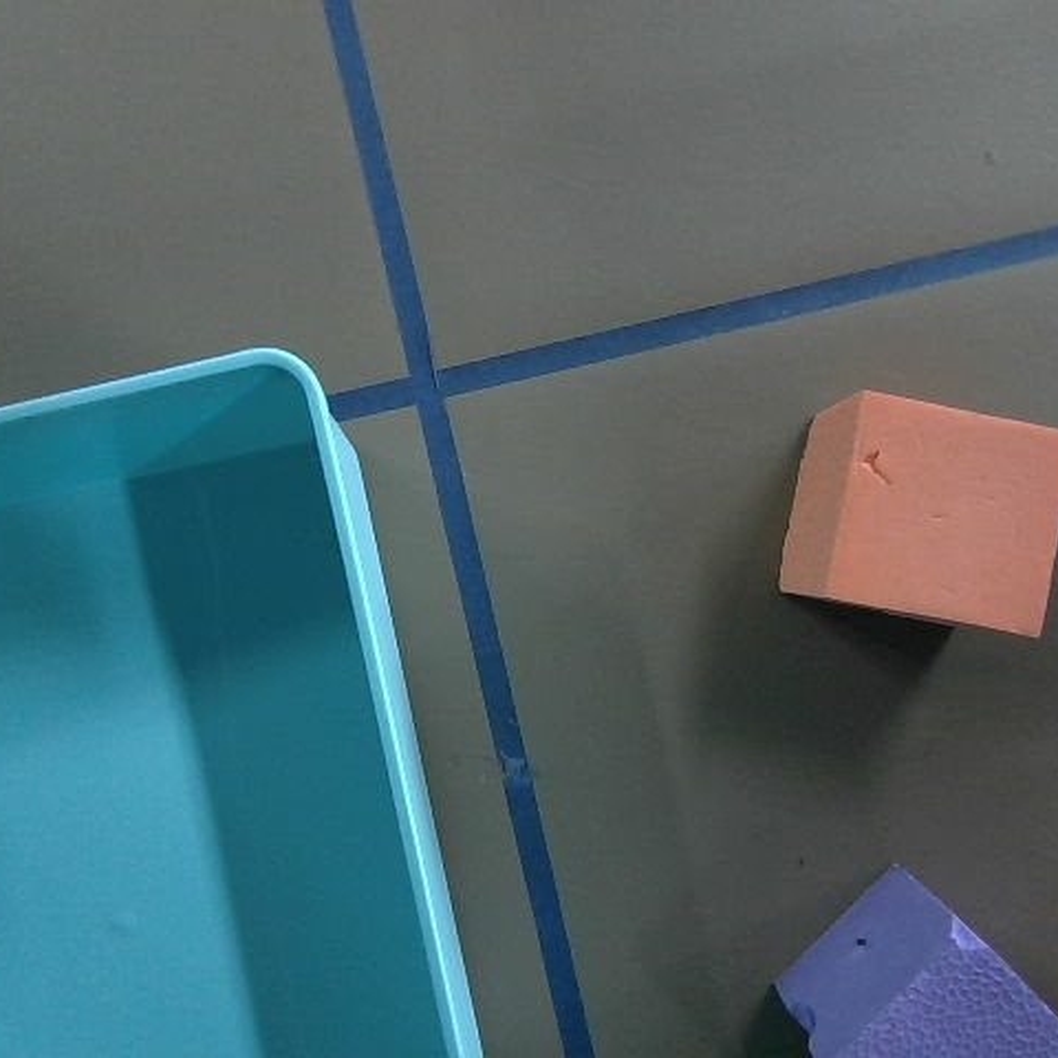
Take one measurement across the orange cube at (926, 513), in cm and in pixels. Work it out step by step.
Real size ≈ 6.0 cm
Endpoints: (908, 613), (946, 409)
Size in pixels = sqrt((946 - 908)^2 + (613 - 409)^2) = 208 px
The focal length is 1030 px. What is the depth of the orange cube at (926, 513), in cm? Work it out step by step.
Depth = focal length * real size / size in pixels = 1030 * 6.0 / 208 = 29.7 cm
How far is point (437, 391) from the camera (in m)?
0.358
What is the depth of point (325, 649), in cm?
35.6
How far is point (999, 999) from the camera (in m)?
0.294
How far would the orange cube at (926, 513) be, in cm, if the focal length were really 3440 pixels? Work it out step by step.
Depth = focal length * real size / size in pixels = 3440 * 6.0 / 208 = 99.2 cm
